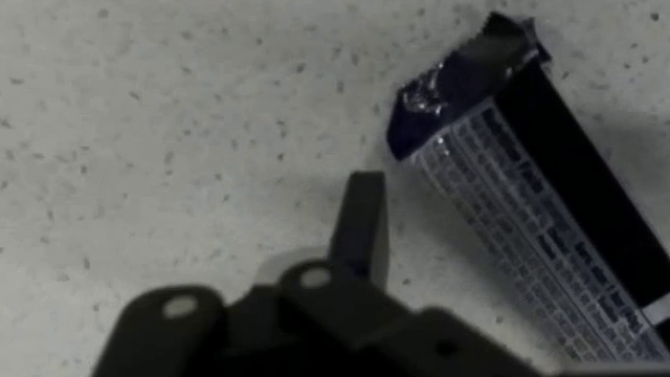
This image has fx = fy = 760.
What is the true 3D distance from the spot at pixel (618, 101) to the wrapped bar at (556, 215), in cm?
Around 3.2cm.
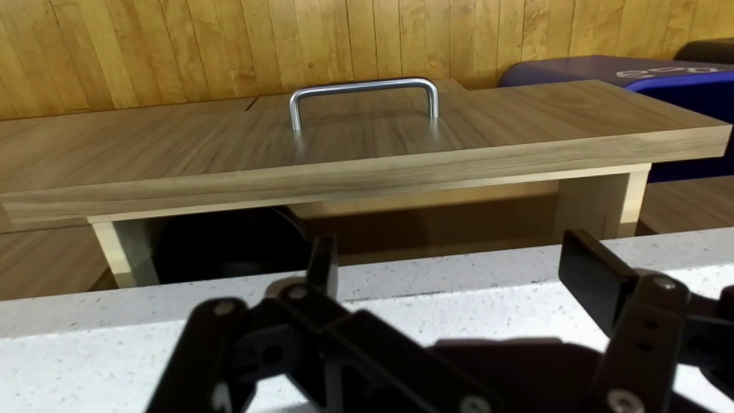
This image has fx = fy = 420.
What is the true 3D distance from the spot at pixel (694, 58) to the U-shaped silver metal handle at (364, 87), in cm?
Around 107.1cm.
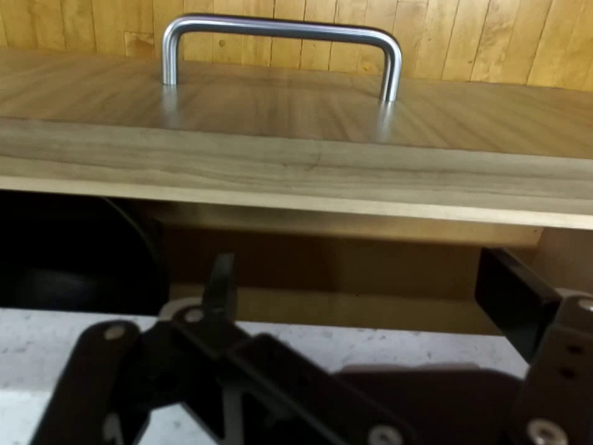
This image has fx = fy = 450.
What is the true 3D distance from the round black vessel at (41, 253) to the spot at pixel (268, 227), in cm?
Around 12.5cm.
